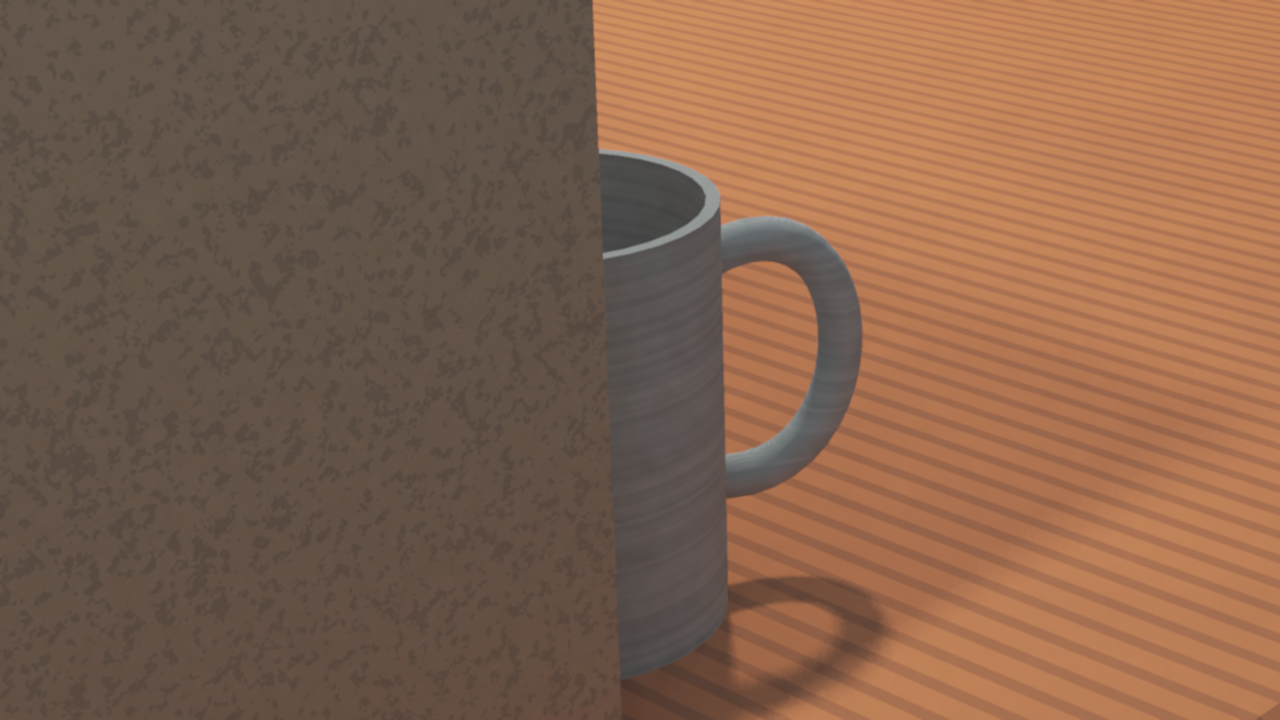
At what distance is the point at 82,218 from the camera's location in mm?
345

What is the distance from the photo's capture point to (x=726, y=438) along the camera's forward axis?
608 millimetres

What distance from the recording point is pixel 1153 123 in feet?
2.791

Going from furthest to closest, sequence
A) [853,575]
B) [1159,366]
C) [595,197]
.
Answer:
1. [1159,366]
2. [853,575]
3. [595,197]

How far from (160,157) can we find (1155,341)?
37.7cm

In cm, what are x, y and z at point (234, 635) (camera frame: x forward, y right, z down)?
(38.2, -6.5, 4.4)

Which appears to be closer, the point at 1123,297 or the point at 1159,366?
the point at 1159,366

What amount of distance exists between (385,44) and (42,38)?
5.7 cm

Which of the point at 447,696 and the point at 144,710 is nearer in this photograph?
the point at 144,710

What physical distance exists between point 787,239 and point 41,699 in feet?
0.688

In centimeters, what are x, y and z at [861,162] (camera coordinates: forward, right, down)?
(81.9, 7.6, -6.8)

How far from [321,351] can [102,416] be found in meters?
0.038

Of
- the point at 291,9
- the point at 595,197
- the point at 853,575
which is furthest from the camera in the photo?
the point at 853,575

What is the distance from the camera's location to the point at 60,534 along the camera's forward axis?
35.7 cm

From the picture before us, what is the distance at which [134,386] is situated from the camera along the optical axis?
358 mm

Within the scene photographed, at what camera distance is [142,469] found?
363 mm

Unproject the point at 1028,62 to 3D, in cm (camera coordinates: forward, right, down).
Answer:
(93.2, 15.2, -11.6)

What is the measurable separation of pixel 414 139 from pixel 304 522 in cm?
6.4

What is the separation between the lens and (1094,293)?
2.281ft

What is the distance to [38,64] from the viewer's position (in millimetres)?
334

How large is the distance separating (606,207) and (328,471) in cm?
15.8

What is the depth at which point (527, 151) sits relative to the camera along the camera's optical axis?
1.289ft
